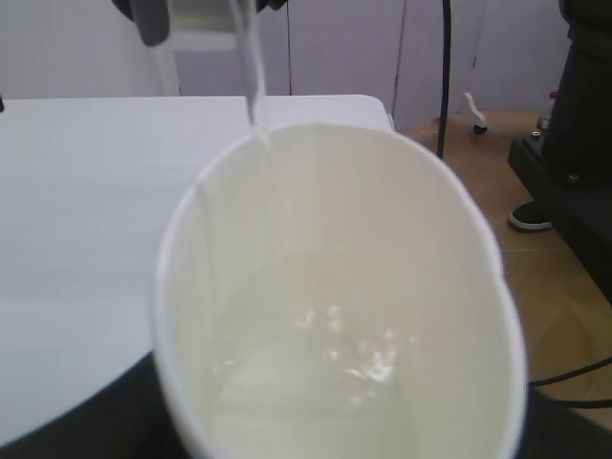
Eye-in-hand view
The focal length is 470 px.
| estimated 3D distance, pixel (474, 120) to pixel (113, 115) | 174 centimetres. |
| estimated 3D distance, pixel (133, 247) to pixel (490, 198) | 142 centimetres. |
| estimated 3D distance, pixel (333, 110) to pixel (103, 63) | 88 centimetres. |
